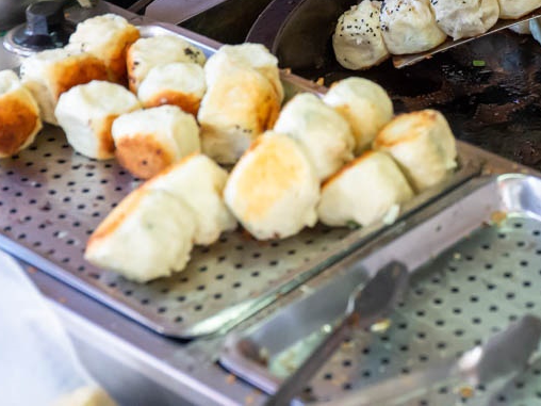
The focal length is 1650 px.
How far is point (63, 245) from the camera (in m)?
1.04
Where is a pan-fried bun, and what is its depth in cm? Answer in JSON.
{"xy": [144, 236], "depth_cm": 100.1}
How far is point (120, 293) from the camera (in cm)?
100.4
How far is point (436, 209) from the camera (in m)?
1.04
